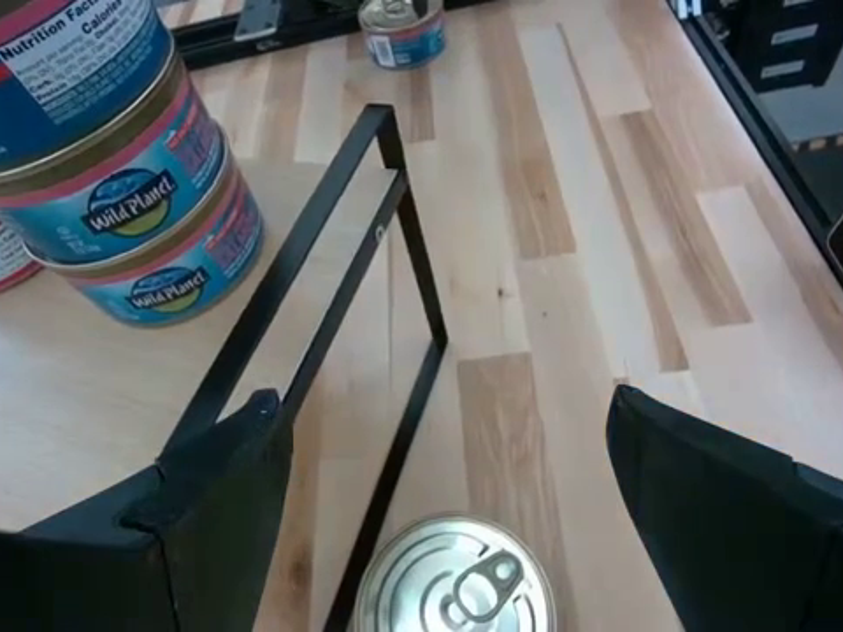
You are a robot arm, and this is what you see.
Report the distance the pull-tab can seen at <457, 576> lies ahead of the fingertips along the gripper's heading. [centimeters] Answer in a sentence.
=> The remaining forward travel before the fingers are even with the pull-tab can seen at <457, 576> is 10.2 cm.
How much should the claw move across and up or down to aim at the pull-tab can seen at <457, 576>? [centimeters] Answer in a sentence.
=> The in-plane displacement between the gripper axis and the pull-tab can seen at <457, 576> amounts to 1.6 cm right and 13.8 cm down.
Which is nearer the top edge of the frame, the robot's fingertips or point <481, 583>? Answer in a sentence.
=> The robot's fingertips are nearer the top of the frame than point <481, 583>.
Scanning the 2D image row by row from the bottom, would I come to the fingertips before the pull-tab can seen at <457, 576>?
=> No.
